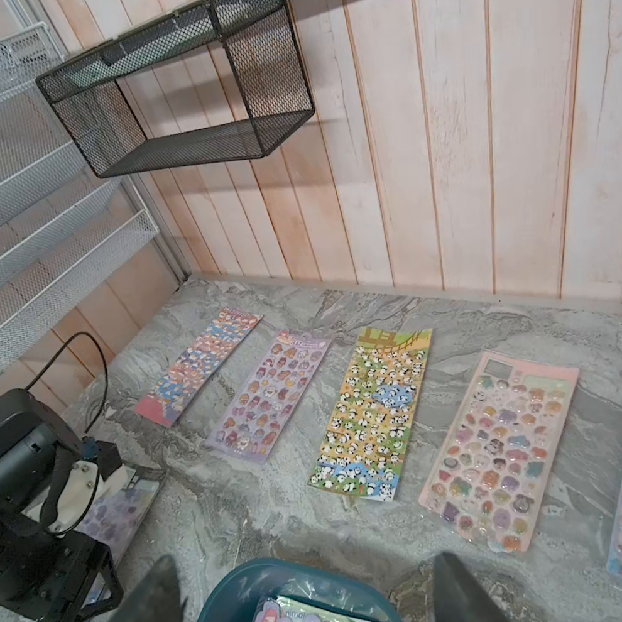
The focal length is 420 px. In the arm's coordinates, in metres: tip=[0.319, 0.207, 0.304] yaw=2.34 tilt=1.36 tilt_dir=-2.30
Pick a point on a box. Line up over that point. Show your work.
Box: at (252, 580)
Where the gripper would land: below the image
Error right in the image ≈ -0.135 m
Error up in the image ≈ 0.111 m
Image right, in the arm's axes = (cos(yaw), sin(yaw)) = (cos(2.34), sin(2.34)) = (-0.696, 0.718)
Image up, in the arm's axes = (-sin(yaw), cos(yaw)) = (-0.718, -0.696)
Move = error right × image right + error up × image up = -0.135 × (-0.696, 0.718) + 0.111 × (-0.718, -0.696) = (0.014, -0.174) m
New position = tip + move = (0.319, 0.207) + (0.014, -0.174) = (0.333, 0.033) m
Length of the move = √(0.014² + (-0.174)²) = 0.175 m
Lined up before moving (within 0.02 m)? 0.175 ≥ 0.02, so no
